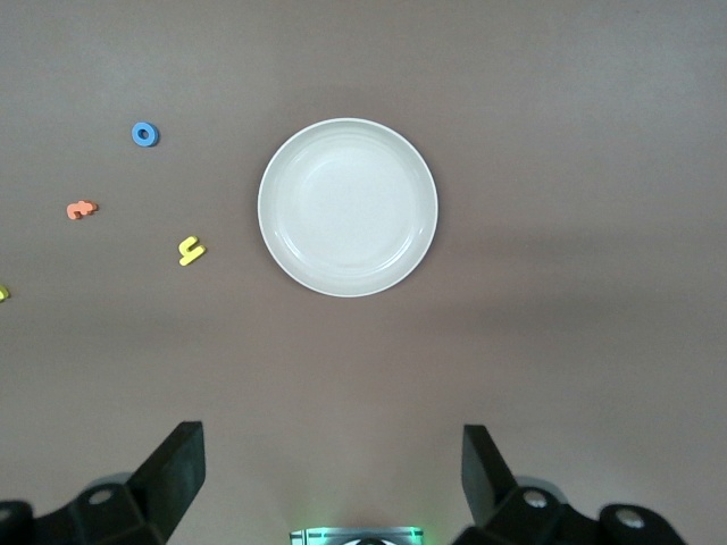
How much farther away does pixel (215,466) sit than pixel (31,47)?
A) 155 millimetres B) 299 millimetres
-> A
Which is closer to the camera if you compare pixel (336,464) and pixel (619,101)?
A) pixel (336,464) B) pixel (619,101)
-> B
Depth-wise, which is further back, pixel (671,83) or pixel (60,438)?
A) pixel (671,83) B) pixel (60,438)
-> B
What distance is pixel (86,313) from the camera at?
A) 1597 millimetres B) 932 millimetres C) 543 millimetres
-> C
What is the true 3D distance from pixel (336,464) to pixel (31,47)?
A) 271 millimetres B) 919 millimetres C) 612 millimetres D) 407 millimetres
-> C
Give the 3D distance separating pixel (619,101) and pixel (60,438).
A) 819 millimetres B) 556 millimetres
-> A
